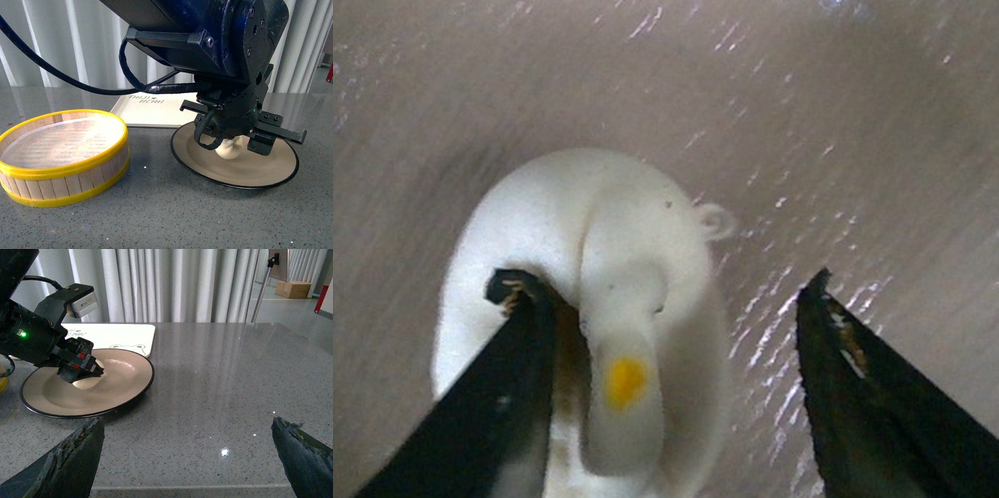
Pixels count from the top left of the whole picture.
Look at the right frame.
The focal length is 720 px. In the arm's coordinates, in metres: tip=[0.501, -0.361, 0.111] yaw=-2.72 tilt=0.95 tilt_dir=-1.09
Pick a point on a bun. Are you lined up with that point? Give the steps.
Bun: pixel (640, 313)
Going straight down, the gripper lands at: (665, 310)
Offset right in the picture ≈ -0.003 m
Offset up in the picture ≈ -0.002 m
Picture right, in the arm's axes = (cos(yaw), sin(yaw)) = (cos(-2.72), sin(-2.72)) = (-0.912, -0.409)
Picture up, in the arm's axes = (-sin(yaw), cos(yaw)) = (0.409, -0.912)
Move = offset right * picture right + offset up * picture up = -0.003 * (-0.912, -0.409) + (-0.002) * (0.409, -0.912) = (0.002, 0.003) m
New position = tip + move = (0.501, -0.361) + (0.002, 0.003) = (0.503, -0.358) m
Length of the move = sqrt(0.002^2 + 0.003^2) = 0.004 m
Lined up (within 0.02 m)? 0.004 < 0.02, so yes
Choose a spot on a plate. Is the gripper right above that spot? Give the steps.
Plate: pixel (747, 26)
Going straight down, the gripper lands at: (665, 310)
Offset right in the picture ≈ 0.018 m
Offset up in the picture ≈ 0.061 m
Picture right, in the arm's axes = (cos(yaw), sin(yaw)) = (cos(-2.72), sin(-2.72)) = (-0.912, -0.409)
Picture up, in the arm's axes = (-sin(yaw), cos(yaw)) = (0.409, -0.912)
Move = offset right * picture right + offset up * picture up = 0.018 * (-0.912, -0.409) + 0.061 * (0.409, -0.912) = (0.009, -0.063) m
New position = tip + move = (0.501, -0.361) + (0.009, -0.063) = (0.510, -0.424) m
Length of the move = sqrt(0.009^2 + (-0.063)^2) = 0.064 m
Lined up (within 0.02 m)? 0.064 >= 0.02, so no
